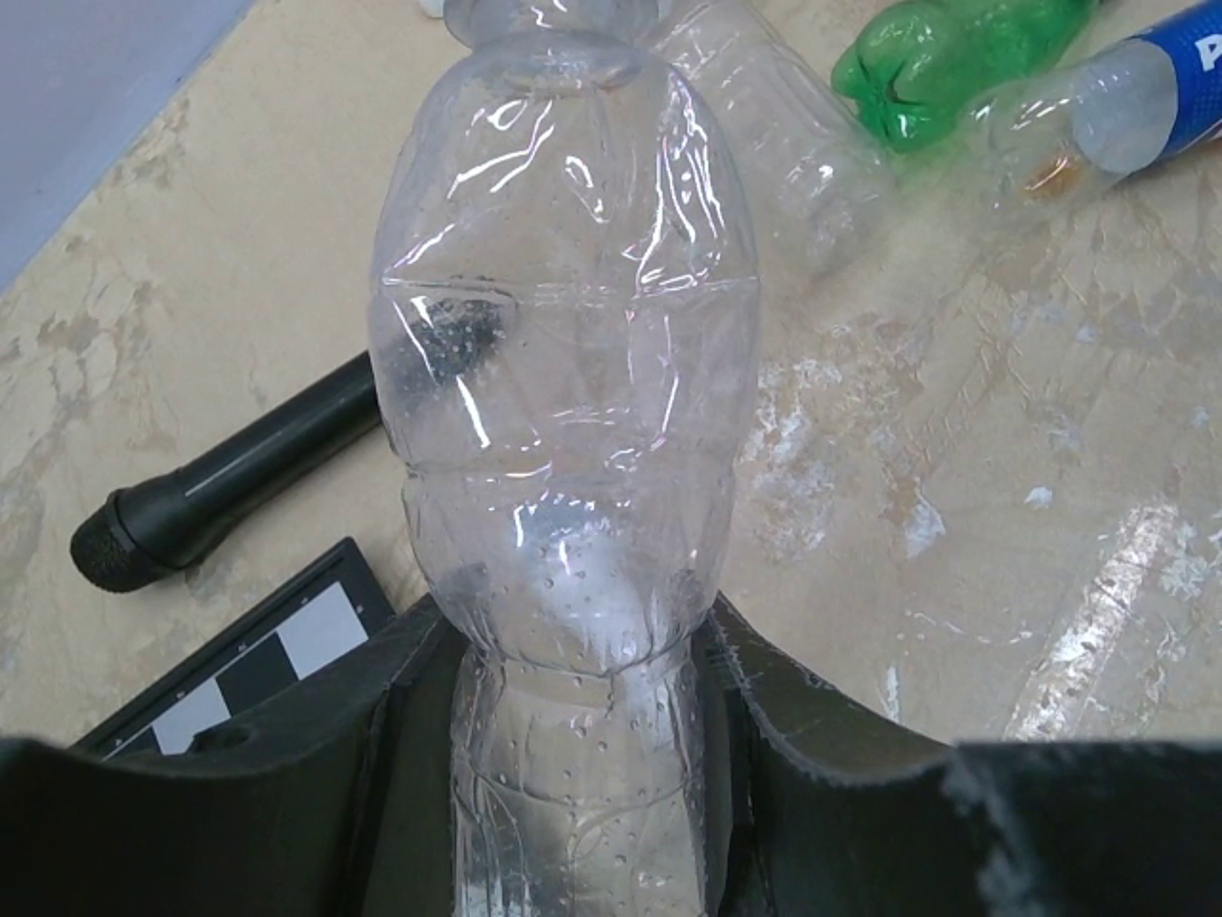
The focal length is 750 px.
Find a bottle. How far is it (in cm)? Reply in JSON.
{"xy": [566, 218], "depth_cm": 9.7}
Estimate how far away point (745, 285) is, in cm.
10.6
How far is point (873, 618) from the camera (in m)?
0.298
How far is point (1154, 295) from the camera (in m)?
0.315
